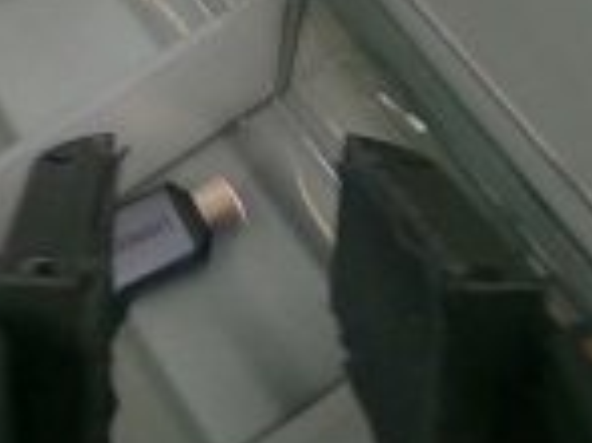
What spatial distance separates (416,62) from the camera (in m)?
0.124

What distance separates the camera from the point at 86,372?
0.074 m

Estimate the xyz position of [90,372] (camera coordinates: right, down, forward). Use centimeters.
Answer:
(-1.8, 1.3, 7.4)

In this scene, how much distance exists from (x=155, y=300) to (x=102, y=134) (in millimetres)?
40

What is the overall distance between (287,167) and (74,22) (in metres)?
0.048

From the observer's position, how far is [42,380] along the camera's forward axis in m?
0.072

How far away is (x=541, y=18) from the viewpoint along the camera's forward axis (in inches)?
6.37

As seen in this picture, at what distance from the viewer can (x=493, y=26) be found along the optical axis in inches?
6.27

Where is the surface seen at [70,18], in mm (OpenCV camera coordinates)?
(-42, -38, 158)

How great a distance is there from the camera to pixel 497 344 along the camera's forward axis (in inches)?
2.98

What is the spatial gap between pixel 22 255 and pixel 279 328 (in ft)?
0.249

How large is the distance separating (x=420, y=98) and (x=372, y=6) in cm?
2.1

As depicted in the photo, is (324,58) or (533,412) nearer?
(533,412)

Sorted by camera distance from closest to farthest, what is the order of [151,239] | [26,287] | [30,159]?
[26,287]
[30,159]
[151,239]

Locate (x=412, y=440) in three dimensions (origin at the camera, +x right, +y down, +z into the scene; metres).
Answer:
(0.010, 0.019, 0.082)

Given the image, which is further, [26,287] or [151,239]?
[151,239]

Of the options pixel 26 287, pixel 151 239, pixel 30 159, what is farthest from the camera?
pixel 151 239

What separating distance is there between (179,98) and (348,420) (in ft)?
0.190

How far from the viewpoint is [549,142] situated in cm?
15.6

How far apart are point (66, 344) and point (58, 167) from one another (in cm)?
2.5

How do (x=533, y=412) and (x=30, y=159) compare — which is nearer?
(x=533, y=412)

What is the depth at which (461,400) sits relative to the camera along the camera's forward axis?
0.077 metres

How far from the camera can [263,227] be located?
15.1 centimetres
